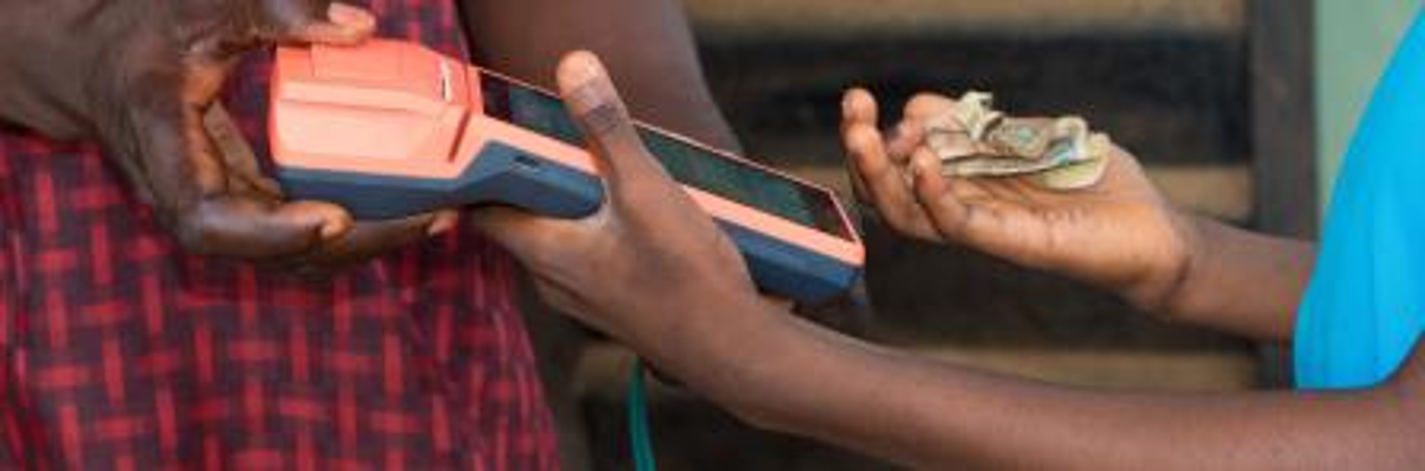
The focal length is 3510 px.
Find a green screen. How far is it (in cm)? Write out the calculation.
Pixel: (672, 157)
Endpoints: (481, 90), (847, 233)
Size in the image = √((847 − 481)² + (233 − 90)²) = 393 px
Real size ≈ 13.5 cm
Depth = focal length × real size / size in the image = 3510 × 13.5 / 393 = 120.6 cm
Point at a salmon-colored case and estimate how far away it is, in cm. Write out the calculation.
Pixel: (500, 157)
Endpoints: (271, 100), (863, 253)
Size in the image = √((863 − 271)² + (253 − 100)²) = 611 px
Real size ≈ 19.7 cm
Depth = focal length × real size / size in the image = 3510 × 19.7 / 611 = 113.2 cm
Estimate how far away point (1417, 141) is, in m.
1.20
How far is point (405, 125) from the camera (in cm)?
112.3
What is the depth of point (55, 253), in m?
1.26
